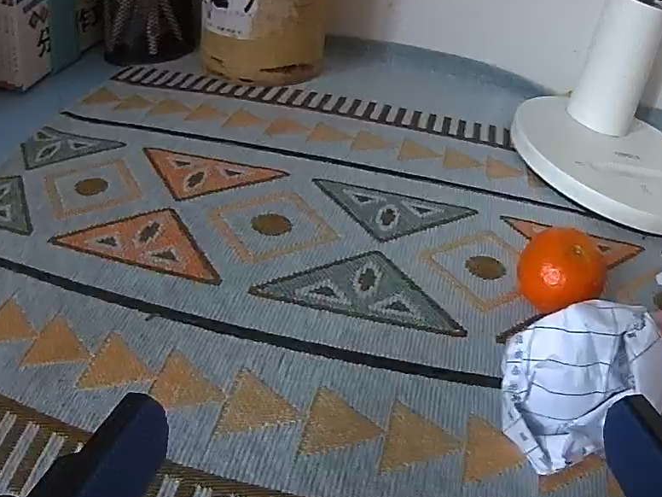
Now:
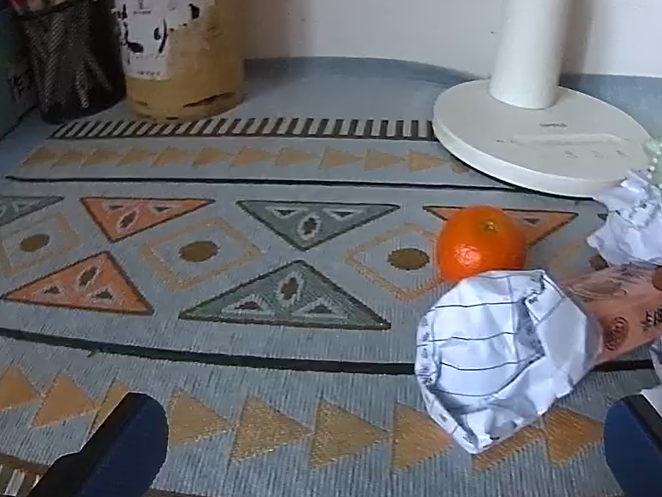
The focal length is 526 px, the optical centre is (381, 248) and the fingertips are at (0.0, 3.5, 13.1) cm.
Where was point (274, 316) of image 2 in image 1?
[350, 306]
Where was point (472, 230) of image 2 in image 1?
[559, 251]
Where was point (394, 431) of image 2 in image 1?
[467, 443]
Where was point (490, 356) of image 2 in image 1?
[583, 383]
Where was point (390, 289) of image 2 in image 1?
[467, 295]
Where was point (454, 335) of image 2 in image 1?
[550, 357]
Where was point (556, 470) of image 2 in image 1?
out of view
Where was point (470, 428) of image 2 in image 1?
[547, 450]
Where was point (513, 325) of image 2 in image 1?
[610, 357]
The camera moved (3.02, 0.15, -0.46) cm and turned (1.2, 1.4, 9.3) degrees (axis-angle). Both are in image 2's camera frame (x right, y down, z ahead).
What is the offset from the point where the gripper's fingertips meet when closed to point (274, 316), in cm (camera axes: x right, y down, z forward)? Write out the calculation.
In image 1: (350, 306)
Lens distortion: small
With the camera's turn undone = (350, 306) rotated by (-1.2, -1.4, -9.3) degrees = (348, 323)
Shift in x = 348 - 274 = 74 px
Pixels from centre = 348 - 381 = -33 px
Depth = (focal length × move right - pixels from centre × move ahead) / shift = (526 × 3.02 - (-33) × (-0.46)) / 74 = (1588.52 - 15.18) / 74 = 1573.34 / 74 = 21.3 cm
Right of the camera = (x - centre x) × depth / focal length = (274 - 381) × 21.3 / 526 = -4.3 cm
Down from the camera = (y - centre y) × depth / focal length = (316 - 248) × 21.3 / 526 = 2.8 cm
Offset = (right, down, depth) - fingertips = (-4.3, 2.8, 21.3) - (0.0, 3.5, 13.1) = (-4.3, -0.7, 8.2) cm
If I closed now, would that point be between the fingertips? no
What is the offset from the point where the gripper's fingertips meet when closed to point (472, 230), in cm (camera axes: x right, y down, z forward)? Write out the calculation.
In image 1: (559, 251)
Lens distortion: too large to triangulate
Depth by eye ≈ 21.1 cm
Right of the camera = (x - centre x) × depth / focal length = (472 - 381) × 21.1 / 526 = 3.7 cm
Down from the camera = (y - centre y) × depth / focal length = (230 - 248) × 21.1 / 526 = -0.7 cm
Offset = (right, down, depth) - fingertips = (3.7, -0.7, 21.1) - (0.0, 3.5, 13.1) = (3.7, -4.2, 8.0) cm
If I closed now, would that point be between the fingertips? no
